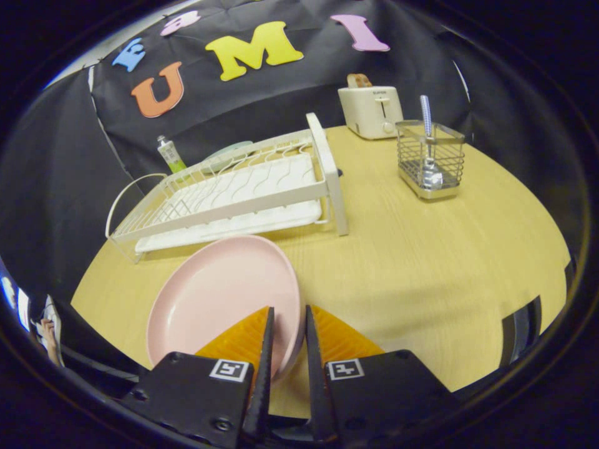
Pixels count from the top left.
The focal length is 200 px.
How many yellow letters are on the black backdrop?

Two yellow letters

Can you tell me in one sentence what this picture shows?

A robot gripper holds the edge of a pink plate over a light wooden table with a white dish rack, a toaster and a wire basket, in front of a black backdrop with colourful letters.

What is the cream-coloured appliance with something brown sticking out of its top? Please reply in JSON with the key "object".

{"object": "toaster"}

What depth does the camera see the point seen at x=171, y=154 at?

Estimated at 539mm.

